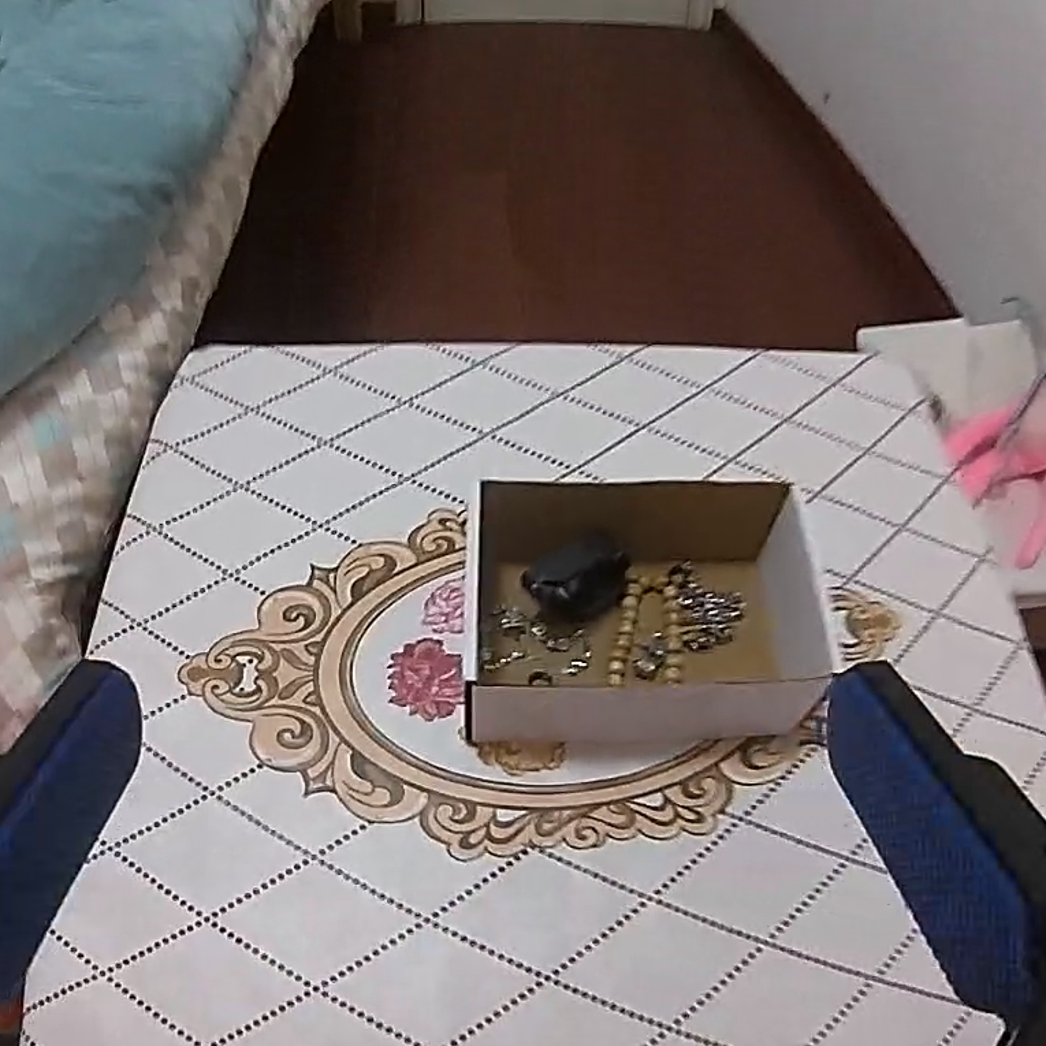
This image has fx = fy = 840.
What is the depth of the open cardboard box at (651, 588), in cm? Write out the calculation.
Real size ~ 14.0 cm
Edge pixels: (651, 481), (651, 748)
Apparent size = 748 - 481 = 267 px
Distance = focal length * real size / apparent size = 840 * 14.0 / 267 = 44.0 cm
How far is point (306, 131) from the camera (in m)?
1.739
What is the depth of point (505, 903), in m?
0.346
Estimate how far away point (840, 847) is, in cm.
35.8
